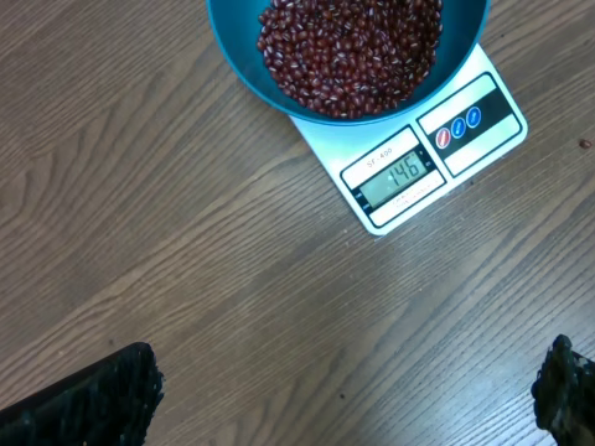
In the photo, the white scale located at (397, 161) is found to the right of the gripper.
The alignment correction needed for the blue bowl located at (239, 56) in the gripper's own frame is 74 millimetres to the left and 56 millimetres up.
The remaining forward travel before the fingers are even with the white scale is 239 millimetres.
